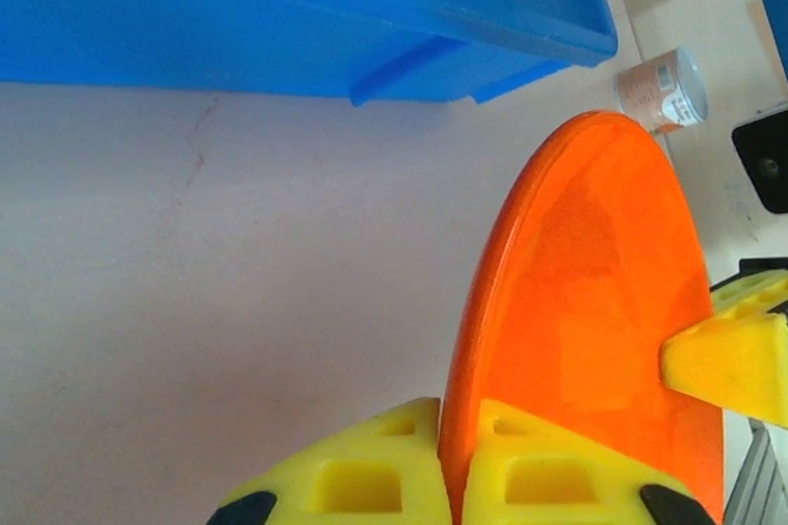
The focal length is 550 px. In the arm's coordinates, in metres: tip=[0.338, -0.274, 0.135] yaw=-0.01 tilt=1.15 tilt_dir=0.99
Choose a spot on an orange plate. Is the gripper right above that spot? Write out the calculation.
Orange plate: at (590, 295)
Spot straight below the gripper: (160, 450)
Offset right in the picture ≈ 0.061 m
Offset up in the picture ≈ 0.039 m
Picture right, in the arm's axes = (cos(yaw), sin(yaw)) = (cos(-0.01), sin(-0.01)) = (1.000, -0.010)
Picture up, in the arm's axes = (-sin(yaw), cos(yaw)) = (0.010, 1.000)
Move = offset right × picture right + offset up × picture up = 0.061 × (1.000, -0.010) + 0.039 × (0.010, 1.000) = (0.061, 0.038) m
New position = tip + move = (0.338, -0.274) + (0.061, 0.038) = (0.399, -0.236) m
Length of the move = √(0.061² + 0.038²) = 0.072 m
Lined up (within 0.02 m)? 0.072 ≥ 0.02, so no
